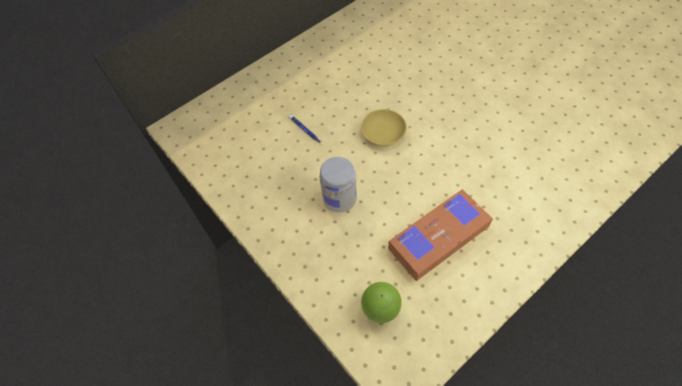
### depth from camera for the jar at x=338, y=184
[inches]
35.6 in

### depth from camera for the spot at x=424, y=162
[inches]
41.4 in

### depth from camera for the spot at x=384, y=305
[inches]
32.6 in

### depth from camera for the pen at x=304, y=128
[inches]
43.4 in

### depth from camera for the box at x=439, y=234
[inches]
36.3 in

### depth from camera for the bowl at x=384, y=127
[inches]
43.3 in

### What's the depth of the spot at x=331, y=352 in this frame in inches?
33.9 in

